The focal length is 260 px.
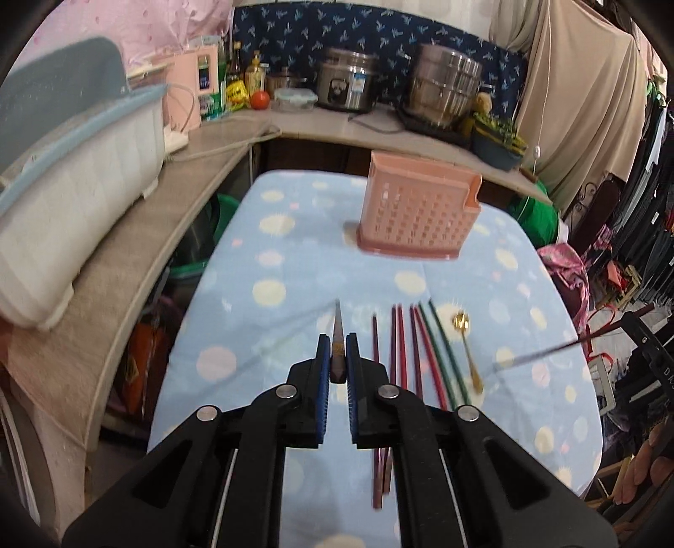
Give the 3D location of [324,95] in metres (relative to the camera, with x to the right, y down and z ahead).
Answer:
(-0.051, -0.678, 0.816)

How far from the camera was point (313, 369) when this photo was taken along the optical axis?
0.288ft

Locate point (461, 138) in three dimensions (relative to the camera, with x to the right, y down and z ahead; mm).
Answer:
(479, -521, 816)

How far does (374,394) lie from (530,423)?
346mm

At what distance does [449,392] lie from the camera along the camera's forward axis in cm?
26.9

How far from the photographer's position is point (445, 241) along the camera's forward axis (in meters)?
0.400

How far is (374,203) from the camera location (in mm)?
353

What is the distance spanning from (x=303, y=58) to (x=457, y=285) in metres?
1.213

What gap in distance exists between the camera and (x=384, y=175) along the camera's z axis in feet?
1.035

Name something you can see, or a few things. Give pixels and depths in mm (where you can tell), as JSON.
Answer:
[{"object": "blue dotted tablecloth", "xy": [295, 261], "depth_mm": 379}, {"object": "counter", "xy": [127, 270], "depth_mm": 242}, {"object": "gold spoon", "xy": [466, 342], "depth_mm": 322}, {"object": "dark chopstick", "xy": [338, 323]}, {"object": "pink perforated utensil holder", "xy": [417, 211], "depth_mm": 351}, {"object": "white lidded bin", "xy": [72, 202]}]

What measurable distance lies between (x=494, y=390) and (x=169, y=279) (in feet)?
2.200

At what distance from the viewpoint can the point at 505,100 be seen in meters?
0.843

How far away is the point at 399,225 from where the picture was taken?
374 millimetres

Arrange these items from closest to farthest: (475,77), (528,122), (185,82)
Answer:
(185,82), (475,77), (528,122)

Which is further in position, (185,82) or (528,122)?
(528,122)

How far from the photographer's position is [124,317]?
0.670 feet

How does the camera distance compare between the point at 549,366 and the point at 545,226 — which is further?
the point at 545,226

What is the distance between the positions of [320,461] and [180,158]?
579 mm
